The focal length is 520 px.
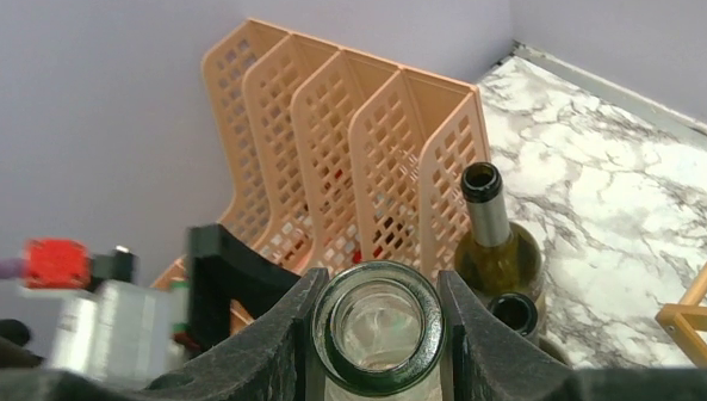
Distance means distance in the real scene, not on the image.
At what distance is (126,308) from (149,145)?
19.38 inches

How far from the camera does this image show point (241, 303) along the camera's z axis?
0.294 m

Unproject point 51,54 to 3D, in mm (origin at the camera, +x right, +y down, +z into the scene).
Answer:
(-295, -144, 542)

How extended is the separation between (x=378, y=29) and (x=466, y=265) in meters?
0.440

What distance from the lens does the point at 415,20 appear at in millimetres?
766

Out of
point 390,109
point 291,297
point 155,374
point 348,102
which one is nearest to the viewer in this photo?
point 291,297

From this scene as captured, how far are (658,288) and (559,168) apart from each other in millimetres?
210

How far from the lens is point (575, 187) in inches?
25.94

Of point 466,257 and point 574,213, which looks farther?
point 574,213

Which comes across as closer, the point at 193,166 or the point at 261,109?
the point at 261,109

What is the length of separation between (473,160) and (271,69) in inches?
9.73

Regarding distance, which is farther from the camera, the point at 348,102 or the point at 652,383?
the point at 348,102

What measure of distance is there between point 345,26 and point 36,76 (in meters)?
0.360

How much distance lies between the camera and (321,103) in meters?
0.531

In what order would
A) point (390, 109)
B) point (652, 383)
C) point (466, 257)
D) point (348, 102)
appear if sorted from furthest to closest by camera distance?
point (348, 102), point (390, 109), point (466, 257), point (652, 383)

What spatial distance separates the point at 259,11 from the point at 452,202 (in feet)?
1.120

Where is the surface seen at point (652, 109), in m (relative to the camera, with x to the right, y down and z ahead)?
(0.426, -0.131, 0.698)

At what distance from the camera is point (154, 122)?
633mm

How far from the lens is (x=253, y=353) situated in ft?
0.289

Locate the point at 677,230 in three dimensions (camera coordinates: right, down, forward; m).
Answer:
(0.385, 0.036, 0.575)

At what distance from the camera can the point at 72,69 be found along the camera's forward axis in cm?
55.8

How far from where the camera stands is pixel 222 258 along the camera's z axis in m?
0.269

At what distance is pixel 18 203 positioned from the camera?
59.9 cm
